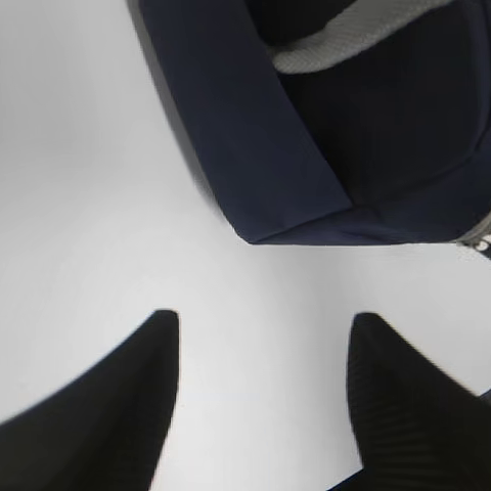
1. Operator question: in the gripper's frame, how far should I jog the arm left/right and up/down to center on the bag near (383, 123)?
It's 4.4 cm right and 4.2 cm up.
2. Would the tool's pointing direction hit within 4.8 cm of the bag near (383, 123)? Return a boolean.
false
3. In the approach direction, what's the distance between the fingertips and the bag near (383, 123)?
Something like 9.2 cm.
